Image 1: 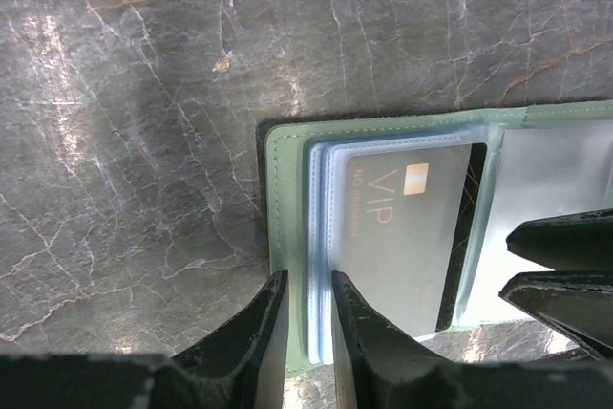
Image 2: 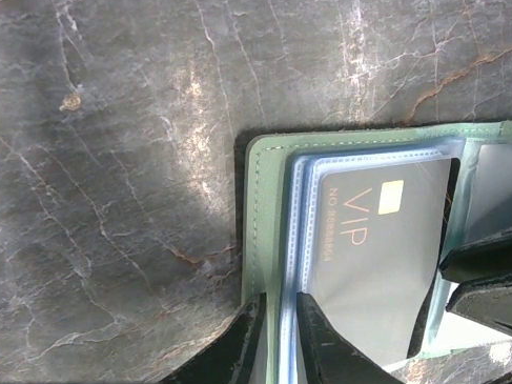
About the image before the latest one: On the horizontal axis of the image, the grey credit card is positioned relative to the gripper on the right.
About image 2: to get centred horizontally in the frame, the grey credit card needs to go left.
